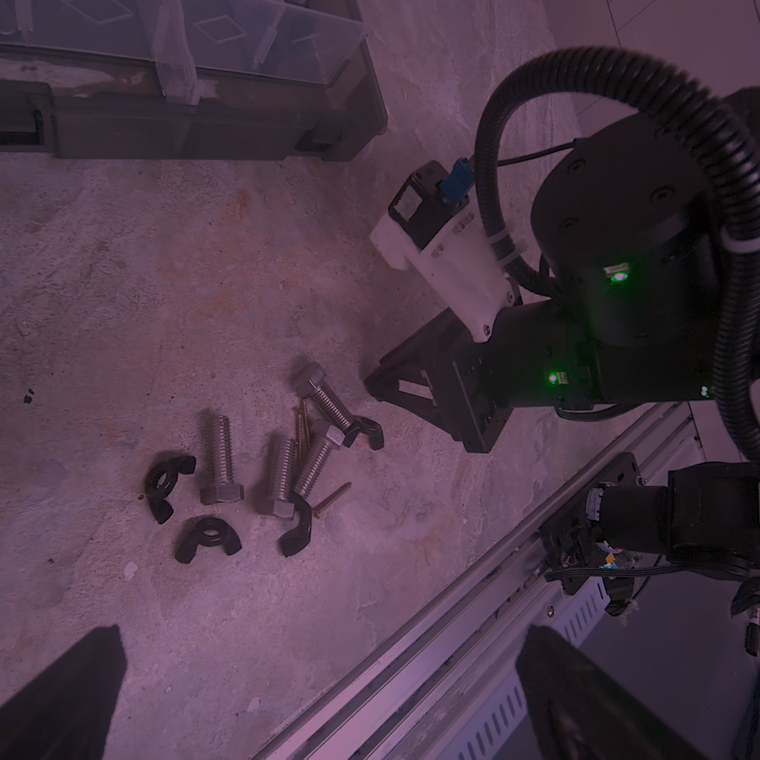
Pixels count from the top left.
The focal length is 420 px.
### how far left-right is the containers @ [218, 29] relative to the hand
Left: 6.2 centimetres

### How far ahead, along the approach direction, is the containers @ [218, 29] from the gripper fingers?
~28.5 centimetres

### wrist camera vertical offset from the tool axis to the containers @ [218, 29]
Up: 16.8 centimetres

